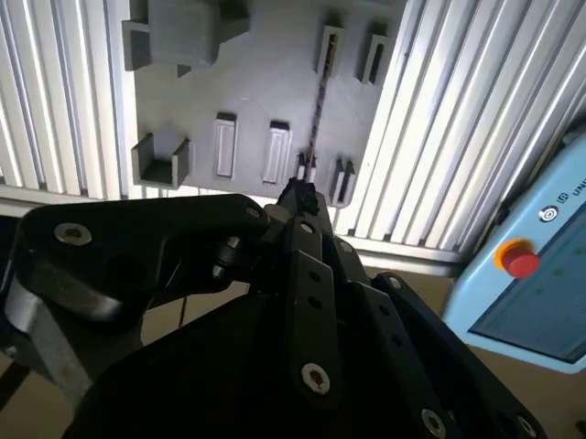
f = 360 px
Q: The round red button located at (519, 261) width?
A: 2.8 cm
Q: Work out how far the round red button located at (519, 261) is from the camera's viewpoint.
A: 33.2 cm
